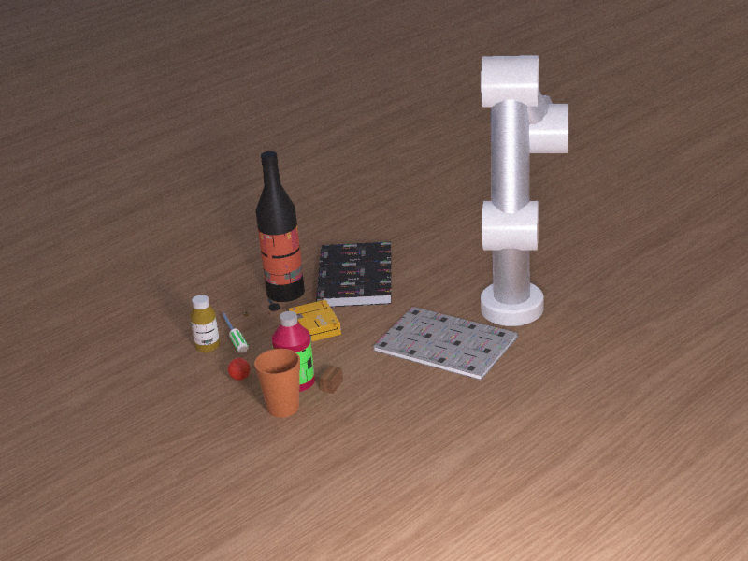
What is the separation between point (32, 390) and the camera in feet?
7.733

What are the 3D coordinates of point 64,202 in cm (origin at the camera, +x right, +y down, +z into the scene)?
(-71.1, -18.0, 300.5)

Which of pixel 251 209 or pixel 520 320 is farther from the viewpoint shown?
pixel 251 209

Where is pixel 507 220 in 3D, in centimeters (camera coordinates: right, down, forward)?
(23.9, -10.8, 233.8)

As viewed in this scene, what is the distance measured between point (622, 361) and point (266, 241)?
705mm

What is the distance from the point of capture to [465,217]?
280.7 cm

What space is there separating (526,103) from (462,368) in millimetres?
482

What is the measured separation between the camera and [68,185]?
308.0 cm

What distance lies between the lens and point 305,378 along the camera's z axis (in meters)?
2.287

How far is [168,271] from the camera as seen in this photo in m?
2.694

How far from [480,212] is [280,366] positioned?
2.465ft

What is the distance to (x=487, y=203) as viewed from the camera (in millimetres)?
2366

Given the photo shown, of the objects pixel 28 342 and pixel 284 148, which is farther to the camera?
pixel 284 148

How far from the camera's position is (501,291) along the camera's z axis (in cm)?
242.0

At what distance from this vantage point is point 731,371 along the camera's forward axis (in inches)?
88.83

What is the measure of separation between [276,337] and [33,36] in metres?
2.127

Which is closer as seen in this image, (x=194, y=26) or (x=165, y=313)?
(x=165, y=313)
